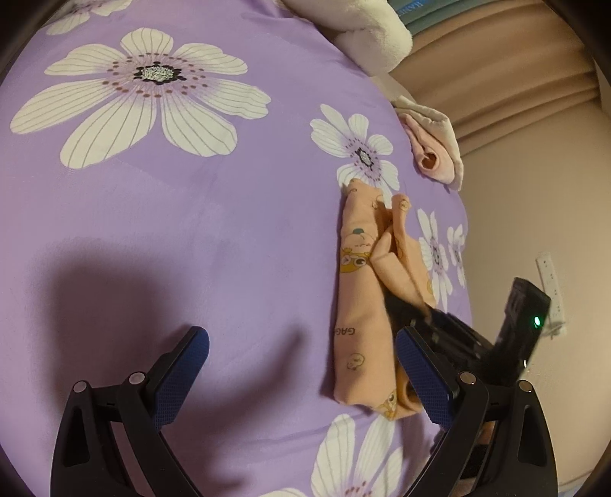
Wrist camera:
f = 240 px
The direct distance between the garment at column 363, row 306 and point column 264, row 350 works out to 0.09 m.
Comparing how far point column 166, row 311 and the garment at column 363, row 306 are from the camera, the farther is the garment at column 363, row 306.
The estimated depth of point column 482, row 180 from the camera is 1.11 m.
